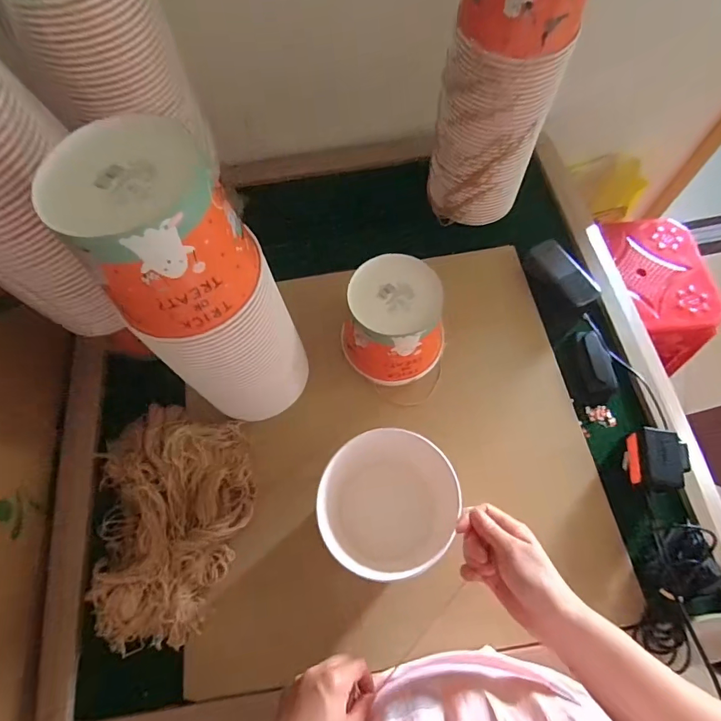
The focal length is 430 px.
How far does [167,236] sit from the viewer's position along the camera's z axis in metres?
0.33

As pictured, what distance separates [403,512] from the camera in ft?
2.00

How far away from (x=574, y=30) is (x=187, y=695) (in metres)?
0.96

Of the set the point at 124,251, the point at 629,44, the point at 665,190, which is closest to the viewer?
the point at 124,251

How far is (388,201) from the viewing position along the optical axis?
933 millimetres

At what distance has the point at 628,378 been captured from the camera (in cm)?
66.2

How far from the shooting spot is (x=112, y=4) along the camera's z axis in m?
0.47

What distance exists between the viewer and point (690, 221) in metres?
2.19

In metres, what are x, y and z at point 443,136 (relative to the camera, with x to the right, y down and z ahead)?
(0.137, -0.370, 0.714)

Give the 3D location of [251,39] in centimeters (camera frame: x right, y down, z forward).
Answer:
(-19.5, -57.5, 77.8)

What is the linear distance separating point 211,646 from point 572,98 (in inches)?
56.74

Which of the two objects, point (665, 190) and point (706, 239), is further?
point (706, 239)

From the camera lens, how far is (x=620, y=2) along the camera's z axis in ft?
3.34

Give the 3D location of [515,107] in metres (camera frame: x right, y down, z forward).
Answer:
(0.214, -0.348, 0.596)

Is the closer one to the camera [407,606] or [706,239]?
[407,606]

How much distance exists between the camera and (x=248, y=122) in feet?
2.74

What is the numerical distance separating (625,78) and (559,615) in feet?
4.23

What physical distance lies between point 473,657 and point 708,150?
1.37 m

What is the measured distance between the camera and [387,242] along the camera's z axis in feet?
3.16

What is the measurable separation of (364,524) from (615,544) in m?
0.34

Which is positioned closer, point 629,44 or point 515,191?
point 515,191

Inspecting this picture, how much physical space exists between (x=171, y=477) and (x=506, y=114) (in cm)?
68.5

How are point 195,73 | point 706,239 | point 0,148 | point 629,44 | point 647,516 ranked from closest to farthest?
point 0,148 → point 647,516 → point 195,73 → point 629,44 → point 706,239
